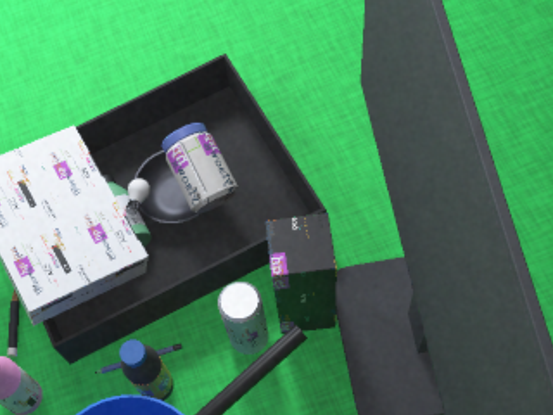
I'd like the distance from the camera to the bottle at (7,384). Give it in m. No need to be exact. Tell me briefly.
Depth: 0.96 meters.
Say the depth of the can at (244,317). Give it in m. No need to be exact. Tell me briefly.
About 0.96 meters from the camera.
Give me the range from the camera to the box at (303,272). Give it in m. No need to be exact. Answer in a sentence.
The depth is 0.91 meters.
How much farther away does the spot at (256,213) sit than the spot at (510,353) (m)? No need to be exact. Tell me briefly.
0.58 meters, approximately.
Report the depth value at the spot at (292,336). Give it in m. No need to be exact. Answer in a sentence.
That's 0.93 meters.
